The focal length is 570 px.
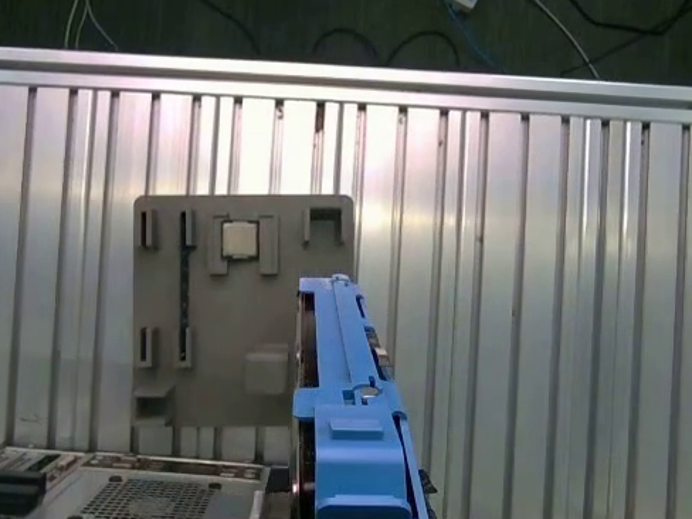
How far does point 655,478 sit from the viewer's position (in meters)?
0.56

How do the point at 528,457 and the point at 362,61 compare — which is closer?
the point at 528,457

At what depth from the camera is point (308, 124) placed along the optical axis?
548mm

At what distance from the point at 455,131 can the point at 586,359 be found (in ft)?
0.84

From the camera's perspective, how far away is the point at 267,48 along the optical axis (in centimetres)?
141.1

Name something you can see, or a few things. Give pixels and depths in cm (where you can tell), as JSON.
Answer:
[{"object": "small chip", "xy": [237, 237], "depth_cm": 51.8}, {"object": "disk", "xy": [346, 400]}, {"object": "slatted table", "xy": [538, 287], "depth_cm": 55.7}]

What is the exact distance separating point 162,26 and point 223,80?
100.1 centimetres

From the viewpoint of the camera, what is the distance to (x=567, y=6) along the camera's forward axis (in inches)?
58.07

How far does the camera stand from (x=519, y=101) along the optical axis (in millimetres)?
564

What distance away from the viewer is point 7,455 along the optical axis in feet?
1.56

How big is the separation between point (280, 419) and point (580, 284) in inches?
12.52

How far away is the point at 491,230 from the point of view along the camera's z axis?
557 mm

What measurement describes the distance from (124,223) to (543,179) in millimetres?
409

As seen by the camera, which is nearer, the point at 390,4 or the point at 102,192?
the point at 102,192

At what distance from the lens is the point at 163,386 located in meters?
0.50

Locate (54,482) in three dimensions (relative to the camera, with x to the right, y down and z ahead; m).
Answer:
(-0.230, 0.177, 0.422)

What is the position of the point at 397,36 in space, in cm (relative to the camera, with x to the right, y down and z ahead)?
(12.8, -55.9, 143.5)

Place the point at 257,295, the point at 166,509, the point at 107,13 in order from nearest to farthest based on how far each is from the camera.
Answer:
the point at 166,509
the point at 257,295
the point at 107,13
